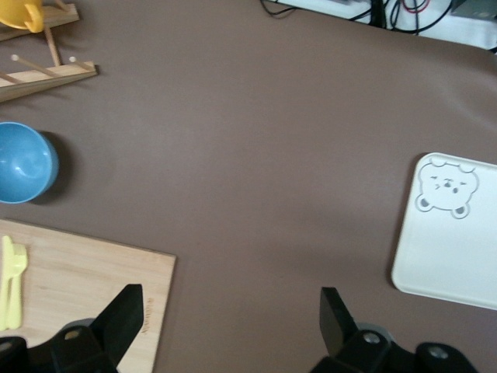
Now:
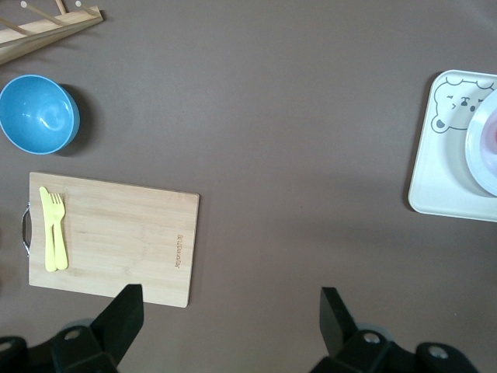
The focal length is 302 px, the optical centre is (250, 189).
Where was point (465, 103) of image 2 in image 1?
[448, 185]
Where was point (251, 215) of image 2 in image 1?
[228, 282]
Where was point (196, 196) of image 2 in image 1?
[173, 257]
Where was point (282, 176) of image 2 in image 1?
[264, 243]
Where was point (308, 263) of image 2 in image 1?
[285, 338]
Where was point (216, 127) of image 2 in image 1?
[200, 188]
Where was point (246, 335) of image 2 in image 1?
out of view
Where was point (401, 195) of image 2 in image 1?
[384, 270]
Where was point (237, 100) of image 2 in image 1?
[223, 163]
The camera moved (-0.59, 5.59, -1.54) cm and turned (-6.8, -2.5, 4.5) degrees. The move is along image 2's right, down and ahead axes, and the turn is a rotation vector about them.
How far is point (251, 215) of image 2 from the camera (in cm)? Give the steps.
Same point in image 1: (228, 282)
Lens distortion: small
With the camera's turn undone = (228, 282) rotated by (6.8, 2.5, -4.5) degrees = (247, 245)
Shift in y = 245 - 215 = 30 px
Pixels from centre = 245 - 189 = 56 px
Depth = (focal length * move down - pixels from centre * move ahead) / shift = (302 * 5.59 - 56 * (-1.54)) / 30 = (1688.18 - (-86.24)) / 30 = 1774.42 / 30 = 59.1 cm
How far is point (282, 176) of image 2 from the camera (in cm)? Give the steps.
Same point in image 1: (264, 243)
Lens distortion: small
With the camera's turn undone = (264, 243) rotated by (6.8, 2.5, -4.5) degrees = (280, 205)
Shift in y = 205 - 176 = 29 px
Pixels from centre = 205 - 189 = 16 px
Depth = (focal length * move down - pixels from centre * move ahead) / shift = (302 * 5.59 - 16 * (-1.54)) / 29 = (1688.18 - (-24.64)) / 29 = 1712.82 / 29 = 59.1 cm
